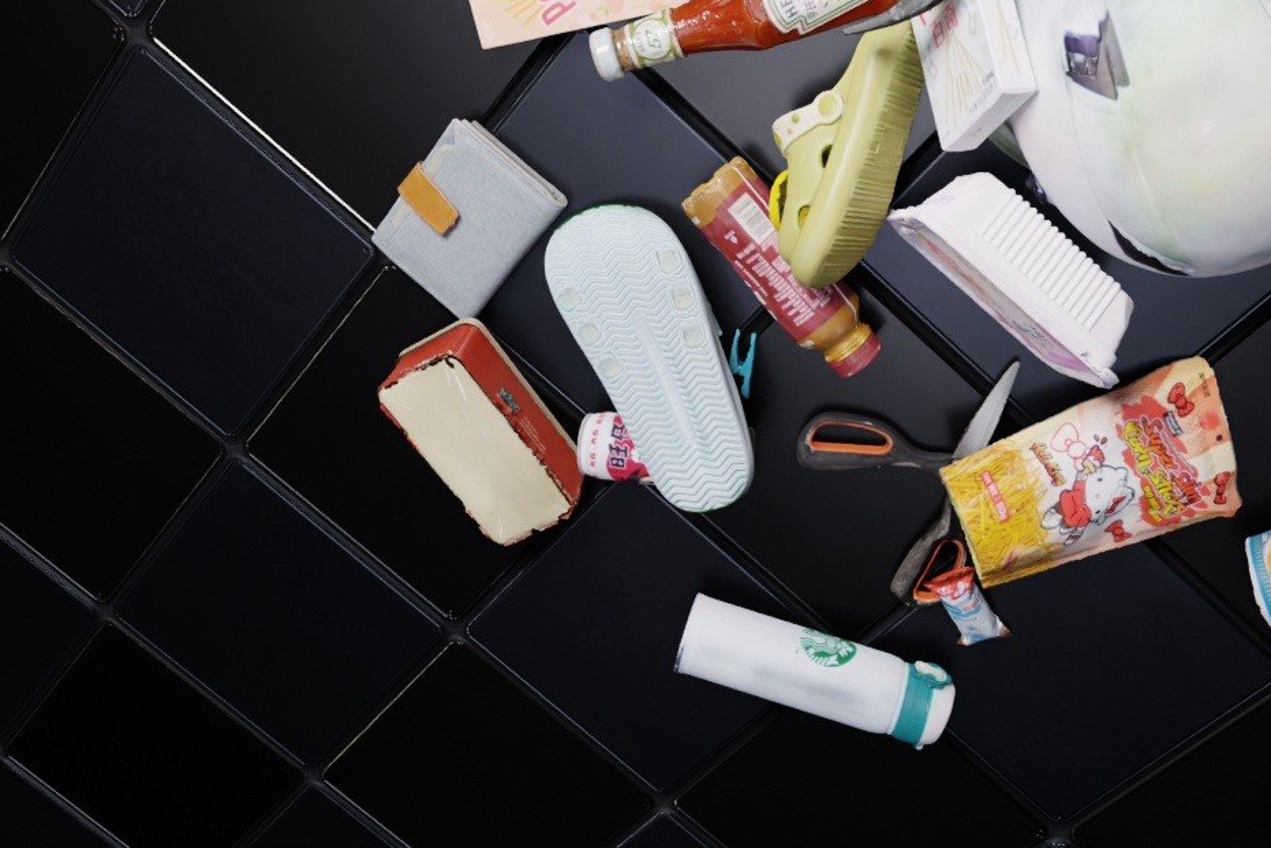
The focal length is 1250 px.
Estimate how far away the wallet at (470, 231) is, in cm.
94.9
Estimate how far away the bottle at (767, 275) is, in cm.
90.7
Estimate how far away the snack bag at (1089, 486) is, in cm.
92.0
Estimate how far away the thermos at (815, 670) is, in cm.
102.8
